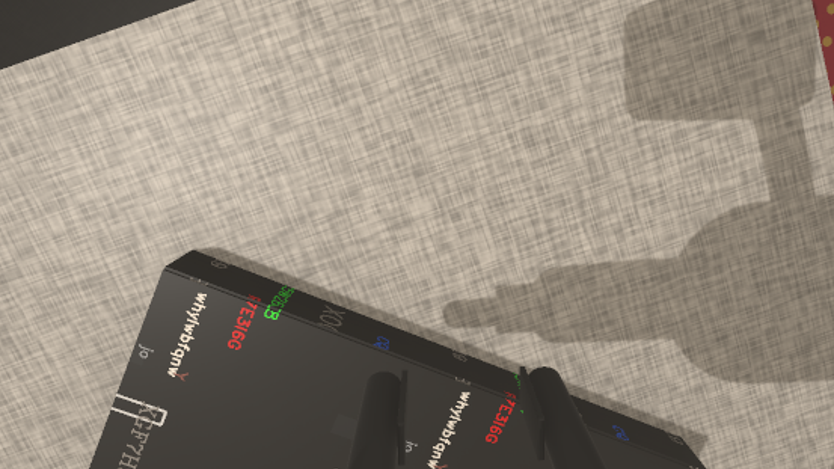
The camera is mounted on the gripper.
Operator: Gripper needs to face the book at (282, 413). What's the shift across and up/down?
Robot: Left 6.6 centimeters and down 2.7 centimeters.
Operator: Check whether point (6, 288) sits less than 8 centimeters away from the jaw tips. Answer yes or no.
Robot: No.
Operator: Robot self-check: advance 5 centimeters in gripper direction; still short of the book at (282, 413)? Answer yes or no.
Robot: No.
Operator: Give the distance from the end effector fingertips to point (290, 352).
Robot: 6.7 centimeters.
